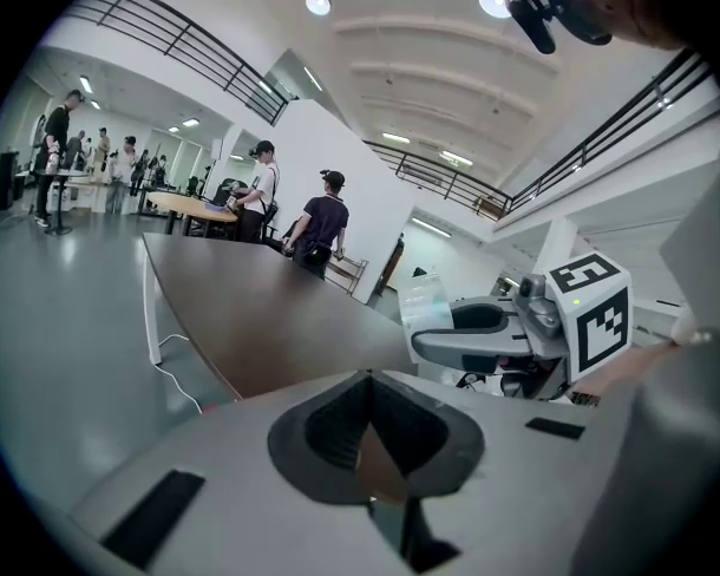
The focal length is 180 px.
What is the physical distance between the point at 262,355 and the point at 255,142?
5528 millimetres

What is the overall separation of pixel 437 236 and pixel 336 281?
3679 millimetres

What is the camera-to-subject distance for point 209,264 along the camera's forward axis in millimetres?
616

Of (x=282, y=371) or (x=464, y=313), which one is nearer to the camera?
(x=464, y=313)

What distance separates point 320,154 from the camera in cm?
300.9

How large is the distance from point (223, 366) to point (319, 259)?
5.165 ft

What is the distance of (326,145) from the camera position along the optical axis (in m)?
2.96

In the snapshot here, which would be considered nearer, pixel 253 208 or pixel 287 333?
pixel 287 333

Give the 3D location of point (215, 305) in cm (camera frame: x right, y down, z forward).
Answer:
(-42.8, 5.2, 44.8)

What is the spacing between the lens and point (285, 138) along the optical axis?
317.7 cm

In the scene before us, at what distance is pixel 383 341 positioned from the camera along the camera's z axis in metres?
0.74

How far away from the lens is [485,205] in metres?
3.77

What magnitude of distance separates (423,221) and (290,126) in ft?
13.97

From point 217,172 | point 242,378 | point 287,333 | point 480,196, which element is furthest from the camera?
point 480,196

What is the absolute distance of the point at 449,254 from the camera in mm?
5045

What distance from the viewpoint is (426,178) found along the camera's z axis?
4062mm

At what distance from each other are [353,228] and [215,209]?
81.98 inches

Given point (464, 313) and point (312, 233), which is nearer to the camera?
point (464, 313)

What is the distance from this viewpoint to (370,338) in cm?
71.8

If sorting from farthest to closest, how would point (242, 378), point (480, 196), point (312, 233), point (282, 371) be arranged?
point (480, 196), point (312, 233), point (282, 371), point (242, 378)

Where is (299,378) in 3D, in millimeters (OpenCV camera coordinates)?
(-143, 212, 383)

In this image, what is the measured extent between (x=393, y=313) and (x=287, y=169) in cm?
393.3

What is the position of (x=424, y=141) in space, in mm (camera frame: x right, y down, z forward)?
(2628, -6082, 5851)
